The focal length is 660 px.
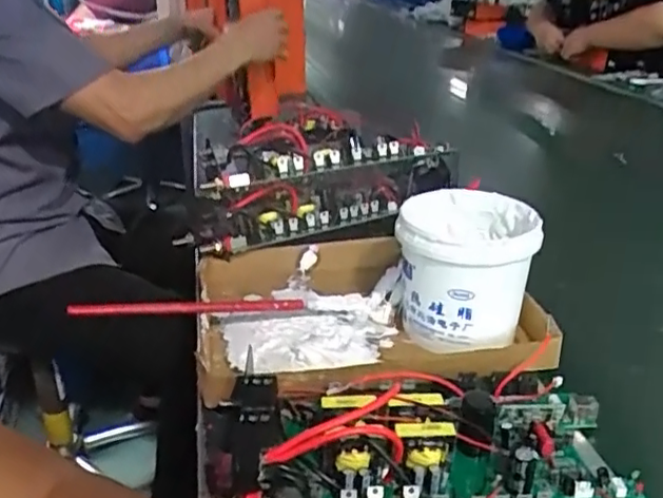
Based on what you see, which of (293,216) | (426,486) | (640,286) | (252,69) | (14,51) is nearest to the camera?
(426,486)

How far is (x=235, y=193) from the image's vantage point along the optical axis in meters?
0.706

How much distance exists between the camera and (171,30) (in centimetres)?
160.8

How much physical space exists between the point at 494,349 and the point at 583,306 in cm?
102.9

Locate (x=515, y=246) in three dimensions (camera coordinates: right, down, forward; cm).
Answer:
(14.9, -0.2, 53.4)

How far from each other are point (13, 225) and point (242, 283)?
50.9cm

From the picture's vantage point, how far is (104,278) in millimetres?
1098

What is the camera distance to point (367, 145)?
740 millimetres

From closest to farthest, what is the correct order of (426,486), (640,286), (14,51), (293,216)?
1. (426,486)
2. (293,216)
3. (14,51)
4. (640,286)

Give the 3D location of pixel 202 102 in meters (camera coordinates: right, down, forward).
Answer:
(-0.262, -0.297, 1.340)

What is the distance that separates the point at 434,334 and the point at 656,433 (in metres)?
1.229

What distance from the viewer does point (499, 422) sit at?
1.579 ft

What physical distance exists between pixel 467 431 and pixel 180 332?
2.291ft

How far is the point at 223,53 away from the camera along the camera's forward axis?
3.965ft

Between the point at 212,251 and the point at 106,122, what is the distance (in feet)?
1.006

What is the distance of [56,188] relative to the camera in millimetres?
1075

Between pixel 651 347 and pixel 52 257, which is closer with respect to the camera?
pixel 52 257

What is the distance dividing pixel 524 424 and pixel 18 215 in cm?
85.9

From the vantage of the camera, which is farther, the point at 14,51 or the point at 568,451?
the point at 14,51

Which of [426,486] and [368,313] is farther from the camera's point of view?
[368,313]

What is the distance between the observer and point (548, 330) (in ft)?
1.908

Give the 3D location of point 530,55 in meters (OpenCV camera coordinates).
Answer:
(0.650, -0.631, 2.148)

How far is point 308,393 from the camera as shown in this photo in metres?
0.511
